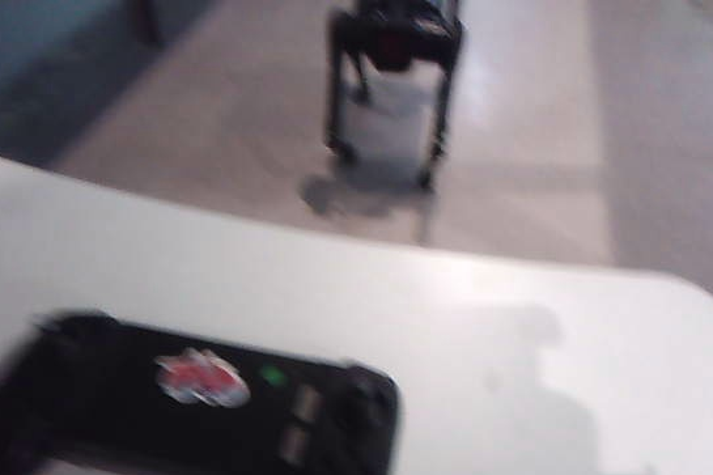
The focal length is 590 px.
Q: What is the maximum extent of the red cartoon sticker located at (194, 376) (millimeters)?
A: 47 millimeters.
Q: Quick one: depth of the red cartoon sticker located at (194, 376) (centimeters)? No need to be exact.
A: 33 centimeters.
